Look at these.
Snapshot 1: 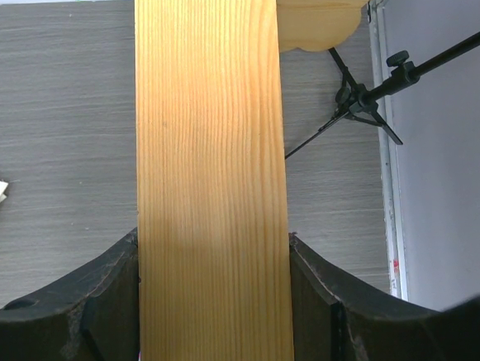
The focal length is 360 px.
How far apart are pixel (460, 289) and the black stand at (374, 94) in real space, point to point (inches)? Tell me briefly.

Close to 9.9 in.

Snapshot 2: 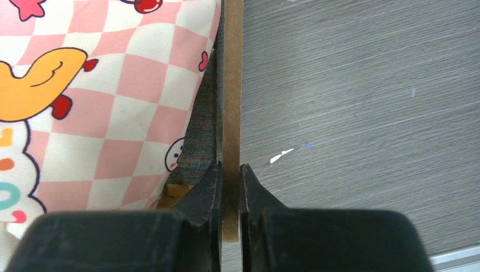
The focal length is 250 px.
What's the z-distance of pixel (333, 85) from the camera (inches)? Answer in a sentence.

I'd say 9.3 in.

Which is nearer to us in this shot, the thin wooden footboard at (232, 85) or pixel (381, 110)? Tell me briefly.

Going with the thin wooden footboard at (232, 85).

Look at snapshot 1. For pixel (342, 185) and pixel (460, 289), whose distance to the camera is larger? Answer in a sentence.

My answer is pixel (342, 185).

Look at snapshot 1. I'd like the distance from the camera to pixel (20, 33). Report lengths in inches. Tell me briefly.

Roughly 19.7 in from the viewpoint.

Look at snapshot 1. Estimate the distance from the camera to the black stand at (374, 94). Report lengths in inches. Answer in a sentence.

That's 17.0 in.

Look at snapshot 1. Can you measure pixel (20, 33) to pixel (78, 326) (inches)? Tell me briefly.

Somewhere around 22.6 in.

